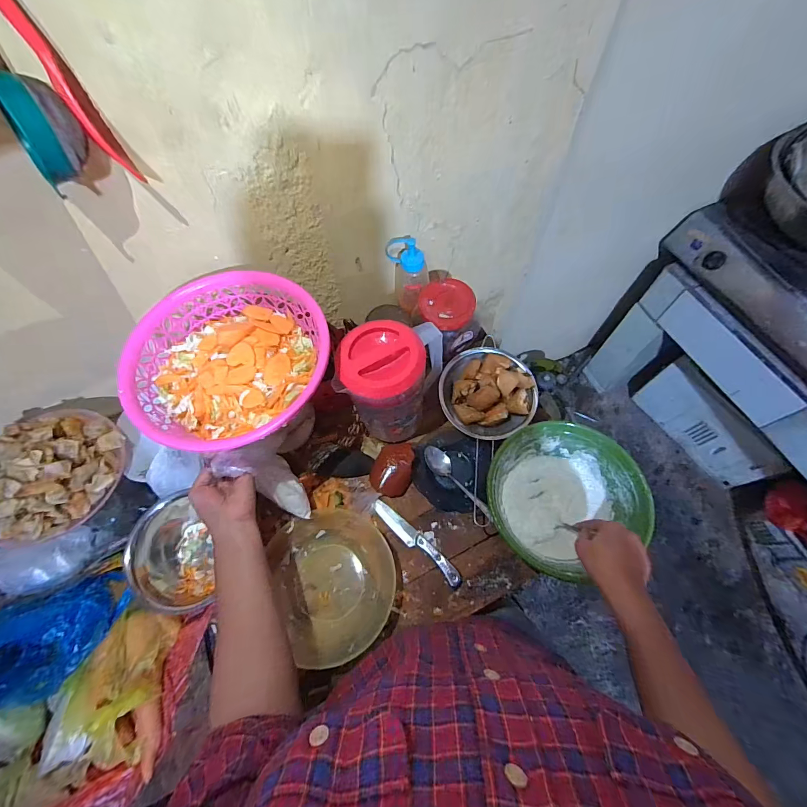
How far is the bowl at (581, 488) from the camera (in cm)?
61.1
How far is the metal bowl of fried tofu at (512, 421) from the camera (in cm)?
67.3
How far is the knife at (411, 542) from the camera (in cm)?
62.6
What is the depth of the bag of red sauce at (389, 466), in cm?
66.6
